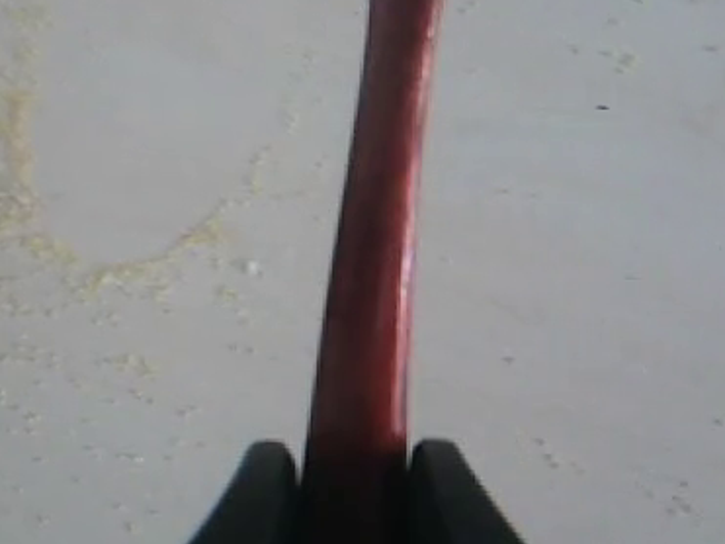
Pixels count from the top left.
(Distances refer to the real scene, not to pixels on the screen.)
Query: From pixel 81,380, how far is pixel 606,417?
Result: 17 centimetres
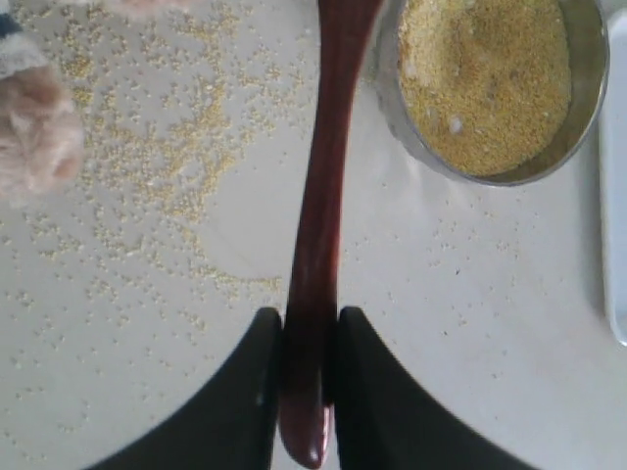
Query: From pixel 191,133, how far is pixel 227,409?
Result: 22 centimetres
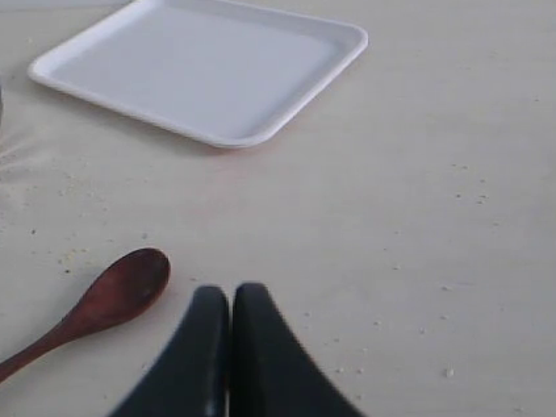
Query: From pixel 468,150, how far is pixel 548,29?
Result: 18 centimetres
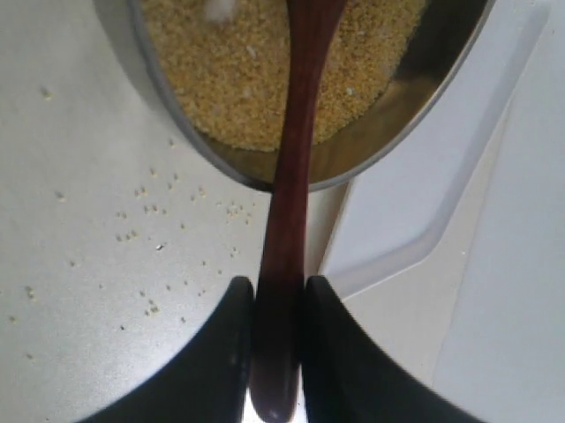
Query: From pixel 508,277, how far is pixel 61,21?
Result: 56 centimetres
